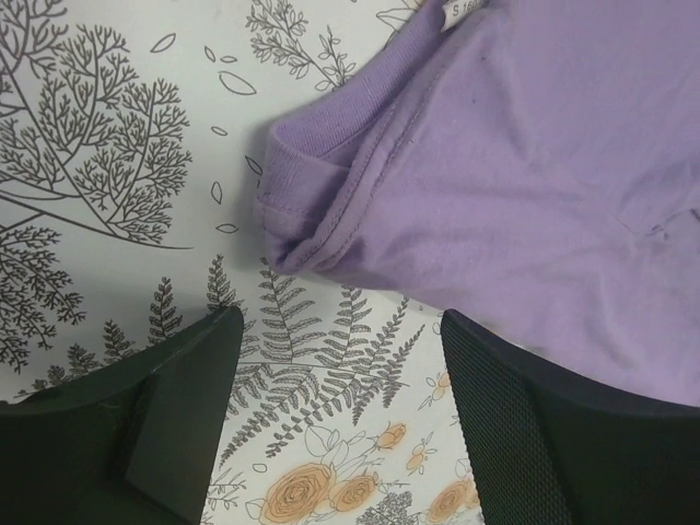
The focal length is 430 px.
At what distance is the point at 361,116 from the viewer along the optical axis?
142mm

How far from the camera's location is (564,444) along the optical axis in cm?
6.6

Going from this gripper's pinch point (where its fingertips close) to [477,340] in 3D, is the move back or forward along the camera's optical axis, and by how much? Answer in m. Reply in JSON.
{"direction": "back", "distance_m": 0.039}

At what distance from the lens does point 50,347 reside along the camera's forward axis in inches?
4.91

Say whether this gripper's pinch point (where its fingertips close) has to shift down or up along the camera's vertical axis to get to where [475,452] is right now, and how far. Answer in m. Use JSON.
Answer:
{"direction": "down", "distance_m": 0.030}

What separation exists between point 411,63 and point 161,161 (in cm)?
8.6

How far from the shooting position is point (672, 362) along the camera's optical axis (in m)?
0.414

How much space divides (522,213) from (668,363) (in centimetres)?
34.4

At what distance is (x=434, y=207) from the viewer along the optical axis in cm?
16.4

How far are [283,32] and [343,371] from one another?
0.444 feet

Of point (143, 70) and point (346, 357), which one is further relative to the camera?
point (346, 357)

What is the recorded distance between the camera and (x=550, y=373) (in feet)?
0.292

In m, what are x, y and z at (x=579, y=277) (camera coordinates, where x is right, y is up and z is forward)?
(0.133, -0.006, 0.238)

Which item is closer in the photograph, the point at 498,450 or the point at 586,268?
the point at 498,450

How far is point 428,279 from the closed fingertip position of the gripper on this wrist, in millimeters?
41

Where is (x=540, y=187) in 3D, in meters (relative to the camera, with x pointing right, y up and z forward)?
(0.090, 0.036, 0.192)

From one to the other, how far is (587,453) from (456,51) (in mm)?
121

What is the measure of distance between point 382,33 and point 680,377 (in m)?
0.503

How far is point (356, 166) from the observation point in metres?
0.137

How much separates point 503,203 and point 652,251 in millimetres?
174

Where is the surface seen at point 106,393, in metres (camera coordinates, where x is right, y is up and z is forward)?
(-0.042, -0.022, 0.076)

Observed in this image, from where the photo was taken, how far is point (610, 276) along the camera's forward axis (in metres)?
0.261

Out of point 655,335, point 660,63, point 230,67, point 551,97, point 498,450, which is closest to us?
point 498,450

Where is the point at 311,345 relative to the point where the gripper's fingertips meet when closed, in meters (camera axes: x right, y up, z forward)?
(-0.011, -0.014, 0.027)

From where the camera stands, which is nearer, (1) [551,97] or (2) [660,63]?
(1) [551,97]

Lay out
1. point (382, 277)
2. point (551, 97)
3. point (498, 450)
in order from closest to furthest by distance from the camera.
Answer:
1. point (498, 450)
2. point (382, 277)
3. point (551, 97)

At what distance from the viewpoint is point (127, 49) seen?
0.105m
